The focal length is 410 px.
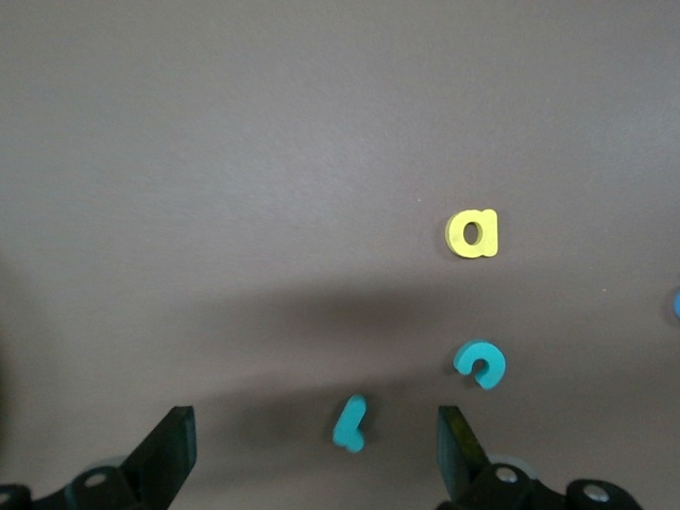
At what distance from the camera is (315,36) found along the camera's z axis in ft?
0.682

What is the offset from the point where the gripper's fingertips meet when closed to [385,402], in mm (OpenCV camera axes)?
(32, 13, 53)

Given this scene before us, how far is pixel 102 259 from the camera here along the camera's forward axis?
0.209 meters

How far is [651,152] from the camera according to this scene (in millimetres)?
216

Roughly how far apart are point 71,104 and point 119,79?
0.089 ft

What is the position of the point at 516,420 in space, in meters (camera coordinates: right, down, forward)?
(0.093, 0.086, 0.220)

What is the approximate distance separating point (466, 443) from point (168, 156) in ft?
0.611

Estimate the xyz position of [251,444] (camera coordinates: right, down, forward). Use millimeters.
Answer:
(-48, 97, 216)

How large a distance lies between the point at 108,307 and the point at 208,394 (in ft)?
0.224

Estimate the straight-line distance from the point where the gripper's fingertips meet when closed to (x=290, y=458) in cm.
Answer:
7.0

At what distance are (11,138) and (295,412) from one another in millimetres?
200

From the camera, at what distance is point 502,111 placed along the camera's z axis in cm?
21.3

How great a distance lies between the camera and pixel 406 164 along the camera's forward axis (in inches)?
8.37

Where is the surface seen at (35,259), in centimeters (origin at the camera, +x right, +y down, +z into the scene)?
(-15.7, 0.0, 20.8)

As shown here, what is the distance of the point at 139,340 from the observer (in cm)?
21.2

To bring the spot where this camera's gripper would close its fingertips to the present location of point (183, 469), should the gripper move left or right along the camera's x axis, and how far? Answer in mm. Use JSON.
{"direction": "left", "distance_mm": 44}

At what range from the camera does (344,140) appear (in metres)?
0.211

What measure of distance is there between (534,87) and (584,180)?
0.181ft

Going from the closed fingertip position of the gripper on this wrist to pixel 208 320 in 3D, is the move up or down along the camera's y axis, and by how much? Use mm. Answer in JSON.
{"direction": "up", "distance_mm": 31}

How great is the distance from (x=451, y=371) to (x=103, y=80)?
0.233 m

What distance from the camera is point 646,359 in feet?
0.726

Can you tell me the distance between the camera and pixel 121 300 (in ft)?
0.691
